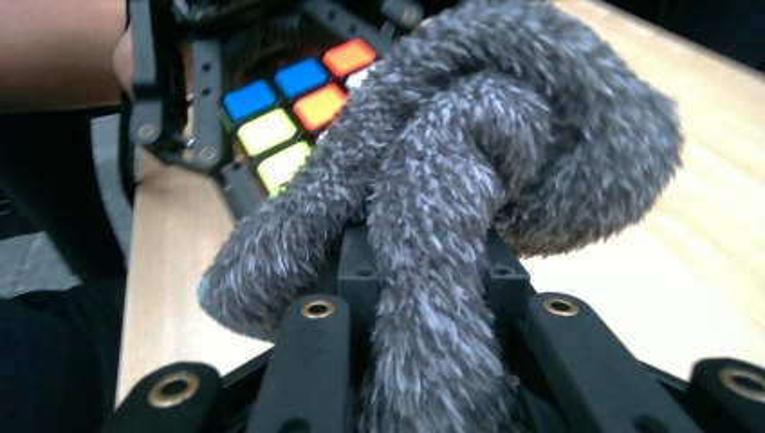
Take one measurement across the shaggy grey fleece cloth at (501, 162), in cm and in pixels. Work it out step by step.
Actual size ≈ 7.2 cm
Edge pixels: (374, 330), (597, 37)
Size in the image = √((597 - 374)² + (330 - 37)²) = 368 px
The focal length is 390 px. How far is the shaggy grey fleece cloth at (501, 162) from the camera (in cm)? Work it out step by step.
Depth = focal length · actual size / size in the image = 390 · 7.2 / 368 = 7.6 cm
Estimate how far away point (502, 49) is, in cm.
7.7
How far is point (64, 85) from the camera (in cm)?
25.7
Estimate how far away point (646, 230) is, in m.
0.26
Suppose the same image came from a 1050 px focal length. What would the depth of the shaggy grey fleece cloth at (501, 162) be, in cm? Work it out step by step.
Depth = focal length · actual size / size in the image = 1050 · 7.2 / 368 = 20.5 cm
